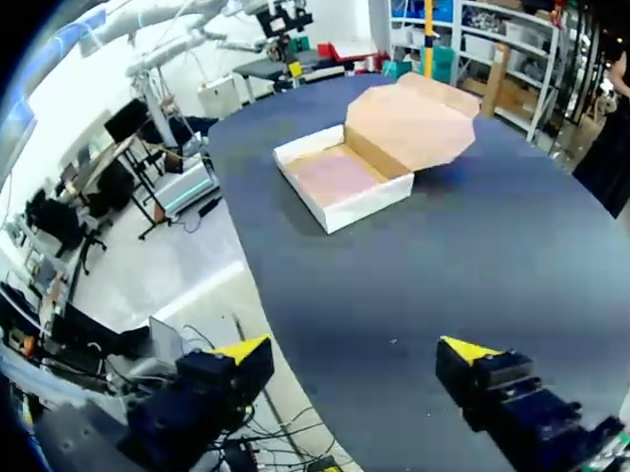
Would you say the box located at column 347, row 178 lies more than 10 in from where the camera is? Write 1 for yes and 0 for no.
1
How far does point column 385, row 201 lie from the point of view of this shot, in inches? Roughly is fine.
About 13 in
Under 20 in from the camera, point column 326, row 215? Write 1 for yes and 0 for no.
1
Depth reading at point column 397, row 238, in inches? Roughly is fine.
About 12 in
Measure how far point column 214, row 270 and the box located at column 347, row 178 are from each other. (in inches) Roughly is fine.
About 45 in
